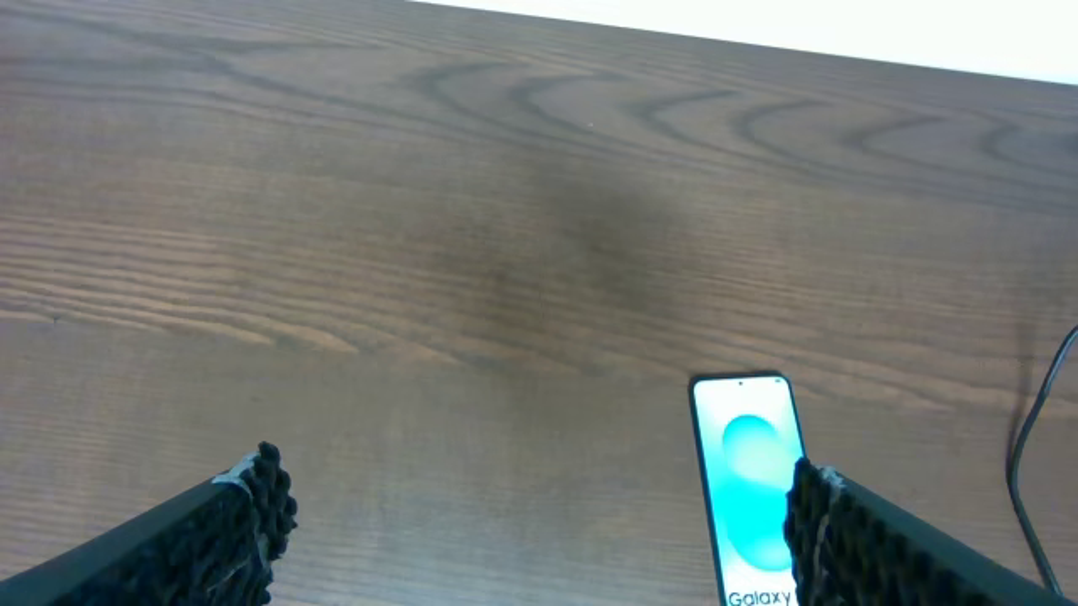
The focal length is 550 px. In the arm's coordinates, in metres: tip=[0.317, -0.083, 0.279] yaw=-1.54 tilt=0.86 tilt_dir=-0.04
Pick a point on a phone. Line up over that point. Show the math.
Phone: pixel (750, 448)
Spot straight below the gripper: (500, 526)
Offset right in the image ≈ 0.173 m
Offset up in the image ≈ 0.053 m
Image right, in the arm's axes = (cos(yaw), sin(yaw)) = (cos(-1.54), sin(-1.54)) = (0.031, -1.000)
Image up, in the arm's axes = (-sin(yaw), cos(yaw)) = (1.000, 0.031)
Move = offset right × image right + offset up × image up = 0.173 × (0.031, -1.000) + 0.053 × (1.000, 0.031) = (0.058, -0.171) m
New position = tip + move = (0.317, -0.083) + (0.058, -0.171) = (0.375, -0.254) m
Distance to move = √(0.058² + (-0.171)²) = 0.181 m
Lined up to begin with (within 0.02 m)? 0.181 ≥ 0.02, so no
